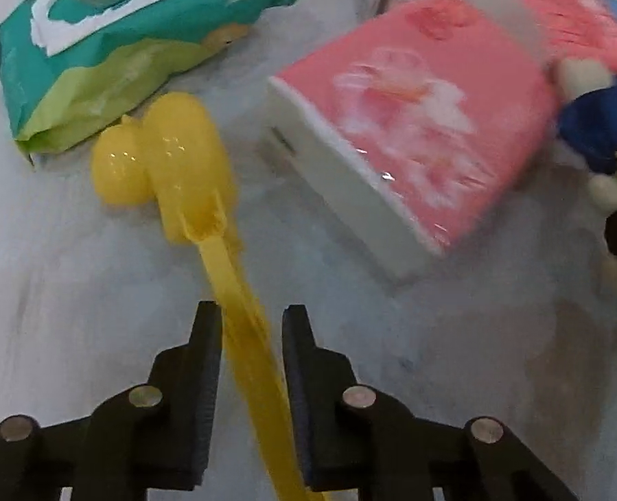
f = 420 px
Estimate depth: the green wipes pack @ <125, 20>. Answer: approximately 139 millimetres
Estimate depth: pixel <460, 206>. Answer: approximately 138 millimetres
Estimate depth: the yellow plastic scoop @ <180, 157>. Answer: approximately 132 millimetres
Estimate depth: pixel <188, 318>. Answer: approximately 158 millimetres
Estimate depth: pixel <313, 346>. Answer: approximately 99 millimetres
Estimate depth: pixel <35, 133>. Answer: approximately 144 millimetres
